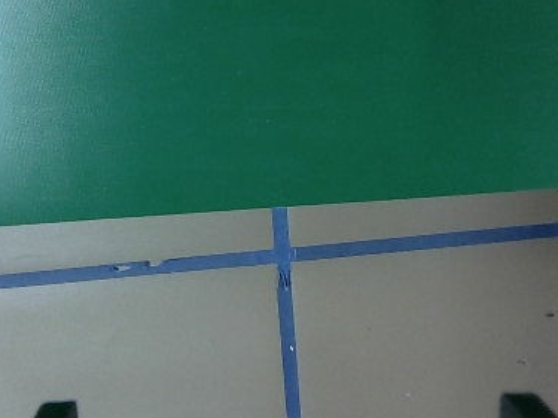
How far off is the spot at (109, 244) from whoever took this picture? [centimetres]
approximately 44.8 centimetres

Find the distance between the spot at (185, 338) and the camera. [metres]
approximately 0.473 metres

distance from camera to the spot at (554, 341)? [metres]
approximately 0.491 metres

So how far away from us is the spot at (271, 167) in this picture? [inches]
approximately 14.3 inches

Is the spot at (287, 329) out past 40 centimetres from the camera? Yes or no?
yes

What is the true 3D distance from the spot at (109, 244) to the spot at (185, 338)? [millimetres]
approximately 83 millimetres

